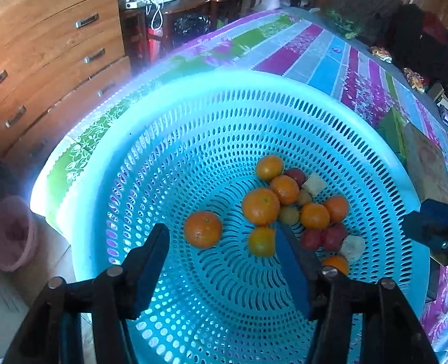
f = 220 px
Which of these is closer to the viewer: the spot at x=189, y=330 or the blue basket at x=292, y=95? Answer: The spot at x=189, y=330.
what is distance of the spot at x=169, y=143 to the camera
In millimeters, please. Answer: 217 mm.
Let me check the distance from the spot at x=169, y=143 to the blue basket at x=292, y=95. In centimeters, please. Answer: 16.6 cm.
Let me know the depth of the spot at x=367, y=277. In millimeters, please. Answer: 205 mm.
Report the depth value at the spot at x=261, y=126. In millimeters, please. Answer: 279 mm.
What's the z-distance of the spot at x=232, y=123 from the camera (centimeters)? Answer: 26.0 cm.
